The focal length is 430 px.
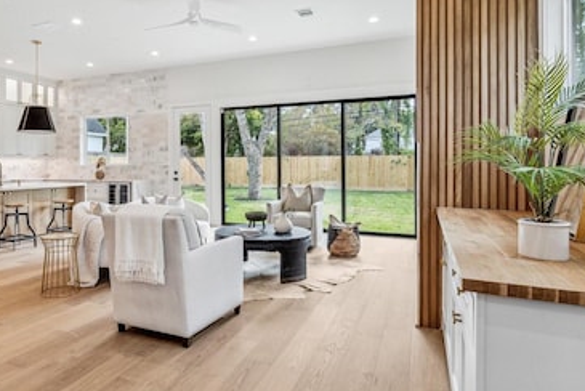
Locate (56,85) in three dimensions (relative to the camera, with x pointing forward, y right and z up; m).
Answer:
(8.85, -5.42, 2.52)

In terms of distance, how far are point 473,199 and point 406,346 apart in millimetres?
1100

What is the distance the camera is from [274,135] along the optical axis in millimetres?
7669

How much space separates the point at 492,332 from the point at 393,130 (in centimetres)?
601

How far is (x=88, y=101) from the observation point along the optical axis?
28.3ft

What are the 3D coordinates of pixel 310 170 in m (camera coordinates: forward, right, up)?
(7.55, 0.25, 0.46)

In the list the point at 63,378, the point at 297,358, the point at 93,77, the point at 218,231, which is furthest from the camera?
the point at 93,77

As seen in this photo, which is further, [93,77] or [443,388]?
[93,77]

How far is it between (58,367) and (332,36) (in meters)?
5.75

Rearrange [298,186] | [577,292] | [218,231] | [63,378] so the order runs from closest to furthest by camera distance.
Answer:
[577,292] → [63,378] → [218,231] → [298,186]

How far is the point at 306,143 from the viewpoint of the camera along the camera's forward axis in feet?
24.7

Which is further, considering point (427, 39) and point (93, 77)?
point (93, 77)

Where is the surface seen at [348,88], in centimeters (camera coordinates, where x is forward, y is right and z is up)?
(708, 86, 177)

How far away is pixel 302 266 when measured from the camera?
4588 millimetres

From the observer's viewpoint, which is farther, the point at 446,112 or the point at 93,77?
the point at 93,77

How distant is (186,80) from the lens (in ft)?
26.0

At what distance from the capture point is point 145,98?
8208mm

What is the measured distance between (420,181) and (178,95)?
5924mm

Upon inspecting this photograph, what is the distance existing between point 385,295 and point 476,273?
9.45 feet

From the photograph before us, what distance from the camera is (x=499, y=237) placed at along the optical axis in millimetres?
2069

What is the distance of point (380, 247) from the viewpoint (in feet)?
20.9

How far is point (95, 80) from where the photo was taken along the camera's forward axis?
28.1 ft

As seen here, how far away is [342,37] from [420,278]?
4.49 metres
